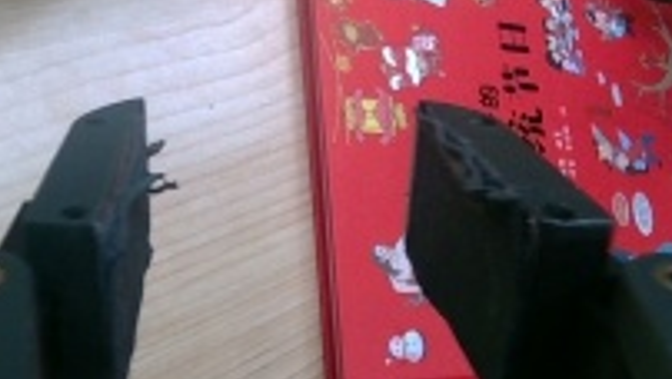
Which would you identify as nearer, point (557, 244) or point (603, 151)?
point (557, 244)

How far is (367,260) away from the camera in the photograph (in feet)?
0.802

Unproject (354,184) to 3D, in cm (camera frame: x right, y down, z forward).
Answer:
(0.5, -0.2, 24.8)

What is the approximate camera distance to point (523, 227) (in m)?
0.081

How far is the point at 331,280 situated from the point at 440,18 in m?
0.112

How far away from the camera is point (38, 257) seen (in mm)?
73

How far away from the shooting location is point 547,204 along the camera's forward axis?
82mm

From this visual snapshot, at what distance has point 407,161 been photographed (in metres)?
0.262

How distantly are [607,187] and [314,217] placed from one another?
0.422ft

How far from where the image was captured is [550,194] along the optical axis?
85 millimetres

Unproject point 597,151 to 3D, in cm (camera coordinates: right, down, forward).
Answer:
(10.2, -1.6, 31.1)

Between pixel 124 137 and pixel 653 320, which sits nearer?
pixel 653 320

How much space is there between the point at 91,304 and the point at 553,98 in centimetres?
25.9

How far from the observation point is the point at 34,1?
0.212 m

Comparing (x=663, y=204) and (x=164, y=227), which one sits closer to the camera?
(x=164, y=227)

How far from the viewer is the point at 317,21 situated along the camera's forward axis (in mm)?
252

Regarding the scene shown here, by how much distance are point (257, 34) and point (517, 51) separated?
0.357ft

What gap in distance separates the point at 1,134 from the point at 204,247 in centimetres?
7.1

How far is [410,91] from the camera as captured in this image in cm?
26.8

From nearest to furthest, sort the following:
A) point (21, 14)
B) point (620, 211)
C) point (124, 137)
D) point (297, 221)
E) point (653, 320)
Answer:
1. point (653, 320)
2. point (124, 137)
3. point (21, 14)
4. point (297, 221)
5. point (620, 211)

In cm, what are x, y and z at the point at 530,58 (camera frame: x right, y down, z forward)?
(7.6, -5.3, 30.3)

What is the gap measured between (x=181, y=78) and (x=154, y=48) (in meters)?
0.013

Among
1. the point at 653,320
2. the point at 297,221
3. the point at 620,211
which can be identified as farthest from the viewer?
the point at 620,211
